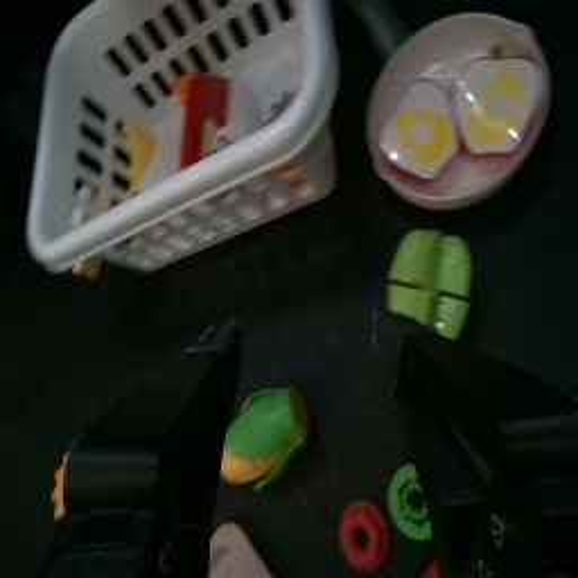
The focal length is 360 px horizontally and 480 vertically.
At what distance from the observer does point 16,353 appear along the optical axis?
45.0cm

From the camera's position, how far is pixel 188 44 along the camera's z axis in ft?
1.23

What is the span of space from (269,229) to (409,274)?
0.14 metres

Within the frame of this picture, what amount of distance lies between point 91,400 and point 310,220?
27.1 cm

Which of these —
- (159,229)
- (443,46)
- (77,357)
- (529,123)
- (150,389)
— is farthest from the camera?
(77,357)

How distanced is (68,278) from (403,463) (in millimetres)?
418

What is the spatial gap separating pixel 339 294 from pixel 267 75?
206 mm

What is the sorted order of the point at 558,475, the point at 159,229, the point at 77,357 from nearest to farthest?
the point at 558,475, the point at 159,229, the point at 77,357

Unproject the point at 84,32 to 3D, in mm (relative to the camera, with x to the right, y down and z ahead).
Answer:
(-210, -194, 357)

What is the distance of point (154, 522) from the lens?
0.07 m

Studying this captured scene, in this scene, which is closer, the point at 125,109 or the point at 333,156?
the point at 333,156

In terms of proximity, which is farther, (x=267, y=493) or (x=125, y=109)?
(x=125, y=109)

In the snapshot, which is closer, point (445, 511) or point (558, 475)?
point (558, 475)

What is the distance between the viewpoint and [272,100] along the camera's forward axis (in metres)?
0.36

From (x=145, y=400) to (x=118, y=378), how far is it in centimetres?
31.2

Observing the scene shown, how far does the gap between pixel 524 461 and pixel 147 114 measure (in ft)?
1.47

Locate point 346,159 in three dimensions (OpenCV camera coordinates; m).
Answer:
(0.048, -0.083, 0.306)

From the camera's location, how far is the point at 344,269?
283mm

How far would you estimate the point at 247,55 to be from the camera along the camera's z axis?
380 millimetres

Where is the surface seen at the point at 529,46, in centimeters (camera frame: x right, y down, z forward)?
(16.3, -12.3, 23.9)

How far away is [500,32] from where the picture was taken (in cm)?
25.2

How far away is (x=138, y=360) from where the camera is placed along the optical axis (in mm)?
355

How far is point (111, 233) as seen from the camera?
0.29 metres
